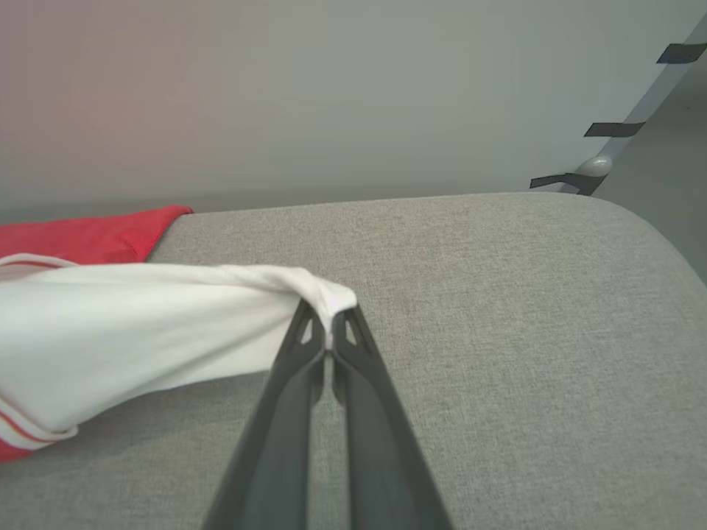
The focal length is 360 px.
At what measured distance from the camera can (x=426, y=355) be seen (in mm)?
206

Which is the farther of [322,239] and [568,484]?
[322,239]

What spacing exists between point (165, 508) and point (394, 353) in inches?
5.19

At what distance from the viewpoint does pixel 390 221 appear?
263 mm

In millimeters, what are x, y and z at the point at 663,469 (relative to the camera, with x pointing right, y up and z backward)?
(157, -104, -192)

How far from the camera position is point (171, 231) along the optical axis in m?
0.247

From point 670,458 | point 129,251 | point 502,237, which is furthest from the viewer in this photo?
point 502,237

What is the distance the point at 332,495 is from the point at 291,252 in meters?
0.139

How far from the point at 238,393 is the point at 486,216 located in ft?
0.686

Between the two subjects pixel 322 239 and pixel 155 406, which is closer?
pixel 155 406

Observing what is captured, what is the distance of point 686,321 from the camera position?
0.245m

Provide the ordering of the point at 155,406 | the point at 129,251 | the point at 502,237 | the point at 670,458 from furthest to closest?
the point at 502,237 → the point at 129,251 → the point at 670,458 → the point at 155,406

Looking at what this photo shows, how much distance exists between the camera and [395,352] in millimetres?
204

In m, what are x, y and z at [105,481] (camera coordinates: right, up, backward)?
(-0.112, -0.099, -0.151)

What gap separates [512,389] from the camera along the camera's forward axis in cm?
20.3

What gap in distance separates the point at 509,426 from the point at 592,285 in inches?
4.69

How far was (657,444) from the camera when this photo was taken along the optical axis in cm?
19.9

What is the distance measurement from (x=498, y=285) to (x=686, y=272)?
142mm

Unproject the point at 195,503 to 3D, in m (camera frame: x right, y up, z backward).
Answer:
(-0.069, -0.106, -0.152)

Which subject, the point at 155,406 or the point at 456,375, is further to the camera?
the point at 456,375

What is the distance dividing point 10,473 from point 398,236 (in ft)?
0.813

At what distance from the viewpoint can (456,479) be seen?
174 millimetres

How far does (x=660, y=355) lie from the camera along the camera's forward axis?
0.751ft
